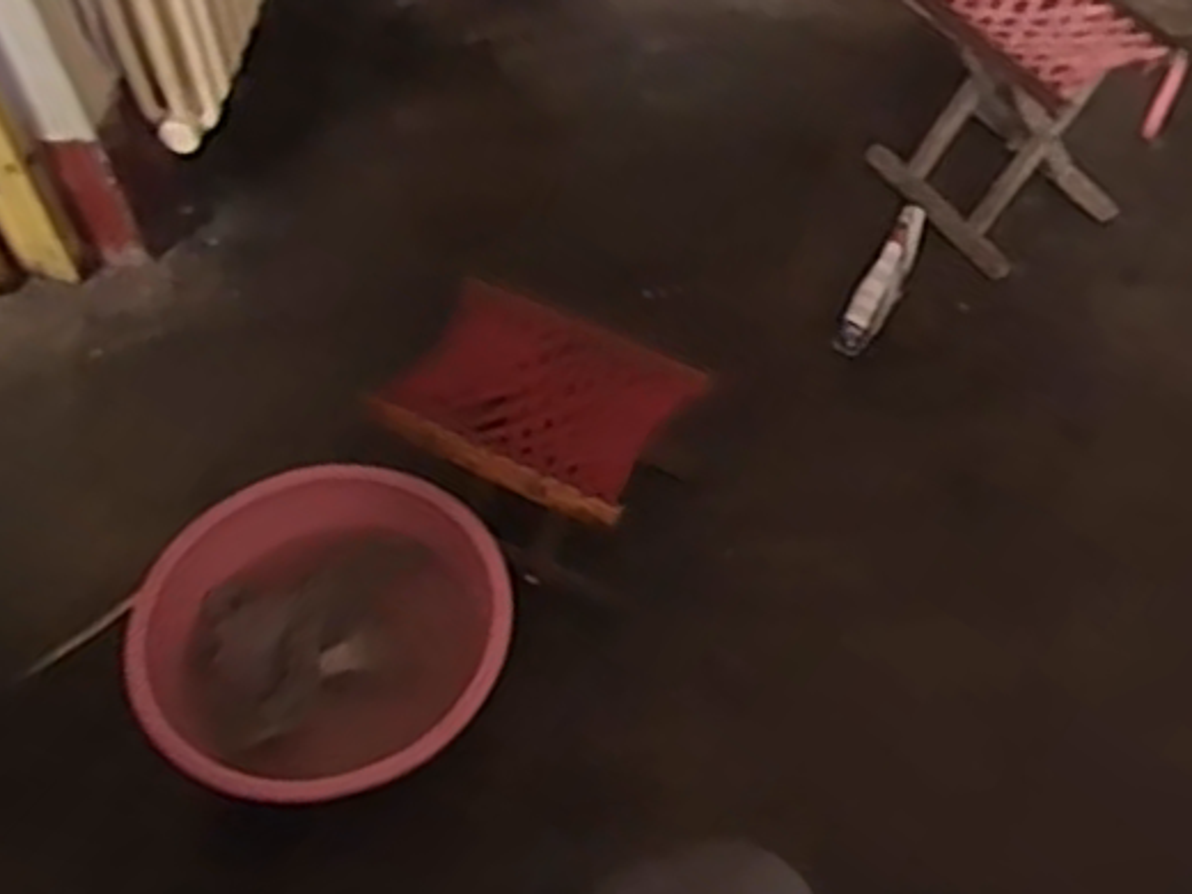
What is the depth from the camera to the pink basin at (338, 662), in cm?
133.9
